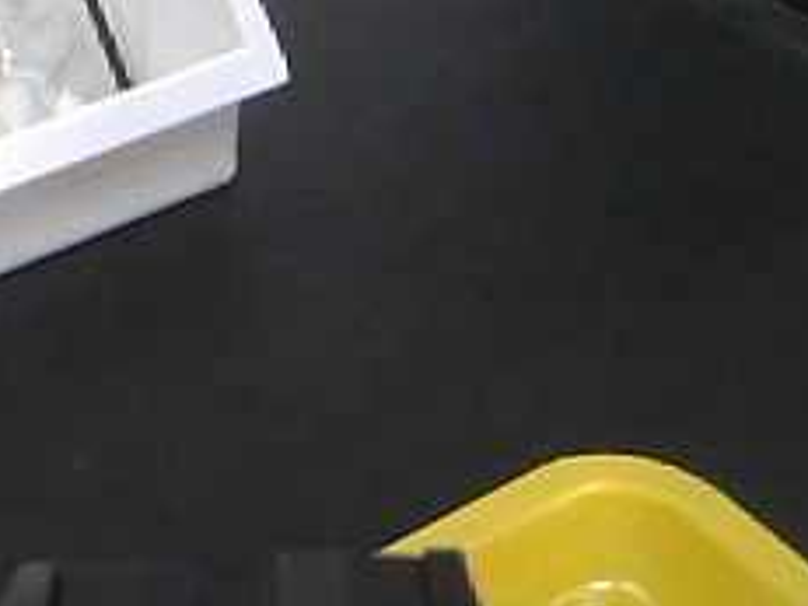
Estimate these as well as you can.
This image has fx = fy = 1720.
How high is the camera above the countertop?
It's 389 mm up.

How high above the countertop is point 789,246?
Its height is 0 mm.

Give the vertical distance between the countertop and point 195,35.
Its height is 56 mm.

